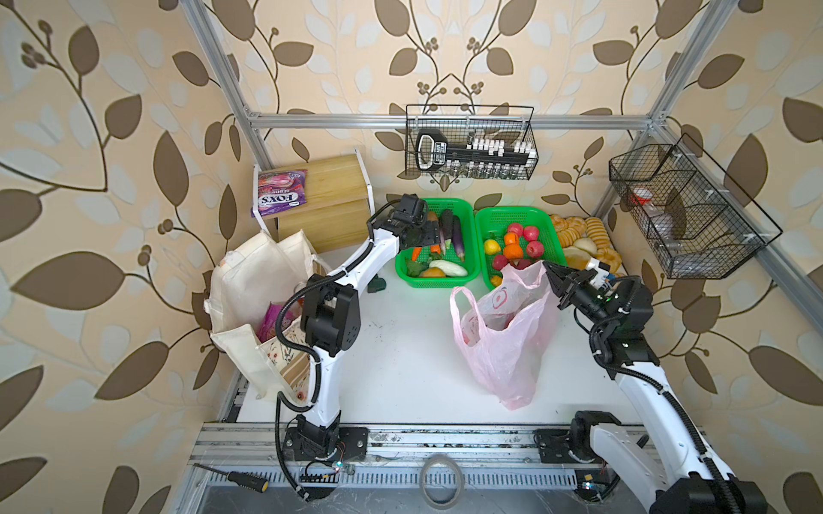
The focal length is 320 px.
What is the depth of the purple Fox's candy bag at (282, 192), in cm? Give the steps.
Edge pixels: (257, 192), (306, 192)
Actual size: about 12.1 cm
Apparent size = 306 - 257 = 49 px
Depth = focal length * actual size / apparent size = 320 * 12.1 / 49 = 79.0 cm
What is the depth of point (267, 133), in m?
0.986
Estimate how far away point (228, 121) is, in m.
0.881
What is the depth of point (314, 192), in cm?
84.2
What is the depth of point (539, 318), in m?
0.730
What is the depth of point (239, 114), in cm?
90.2
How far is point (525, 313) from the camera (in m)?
0.709
